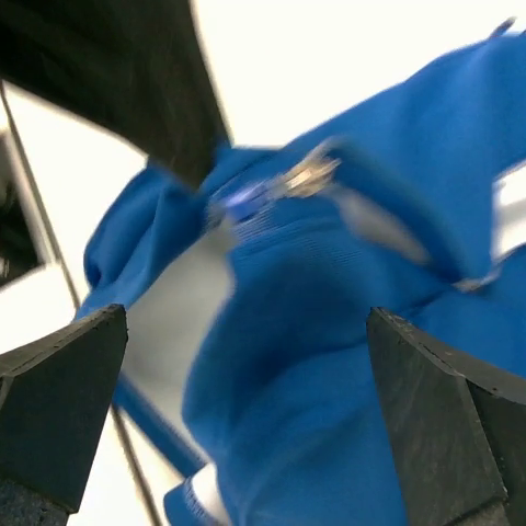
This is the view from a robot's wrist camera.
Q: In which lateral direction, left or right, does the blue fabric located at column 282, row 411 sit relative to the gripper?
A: Right, I think.
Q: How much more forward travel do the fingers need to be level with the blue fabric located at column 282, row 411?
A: 1 cm ahead.
